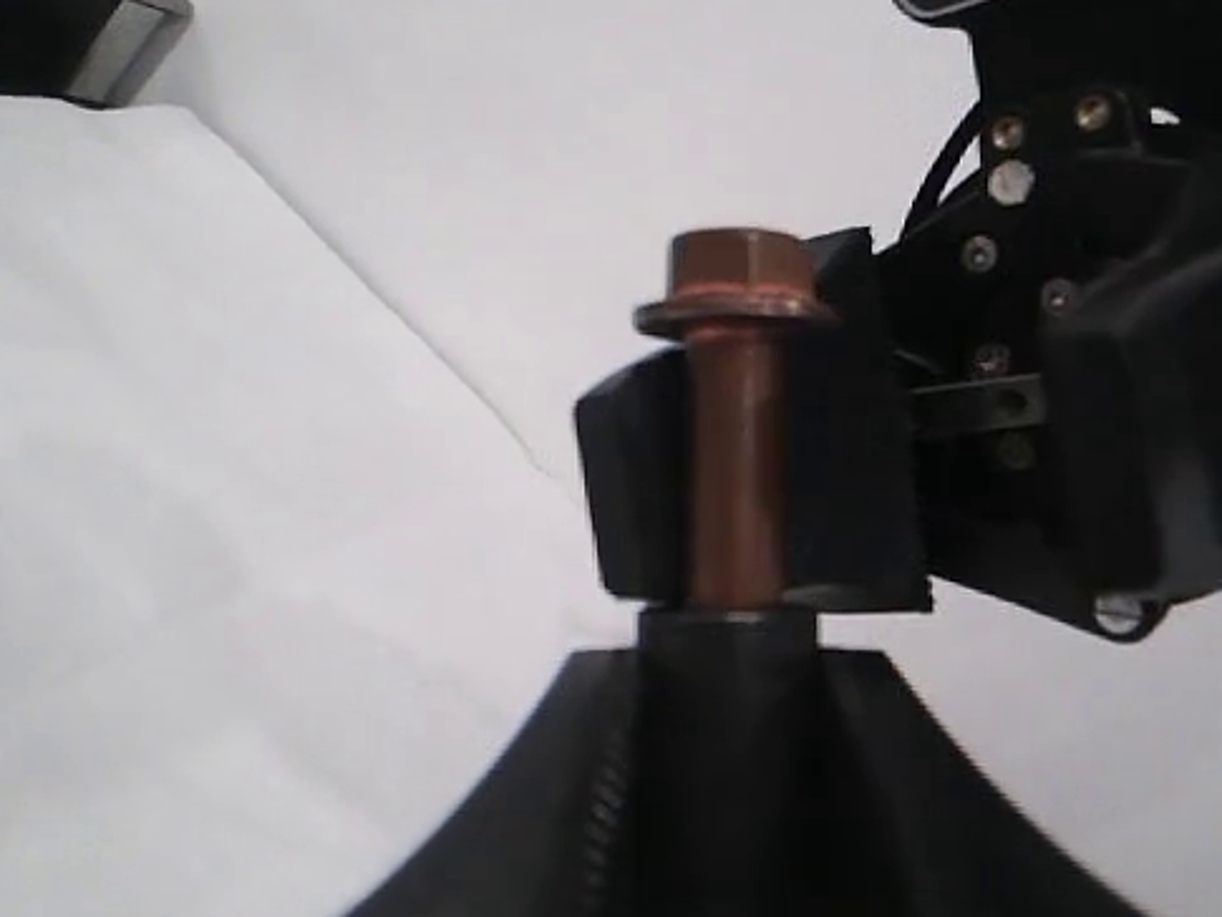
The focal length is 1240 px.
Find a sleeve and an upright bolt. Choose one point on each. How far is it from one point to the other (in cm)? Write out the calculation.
Sleeve: at (721, 822), depth ≈ 10.1 cm
Upright bolt: at (726, 429), depth ≈ 11.4 cm
Gap in the image plane ≈ 3.2 cm
Depth gap = 11.4 − 10.1 = 1.3 cm
Straight-line distance = √(gap in the image plane² + depth gap²) = √(3.2² + 1.3²) = 3.5 cm
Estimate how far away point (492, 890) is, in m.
0.075
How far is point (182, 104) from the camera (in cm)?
82.3
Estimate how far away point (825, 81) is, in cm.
71.9
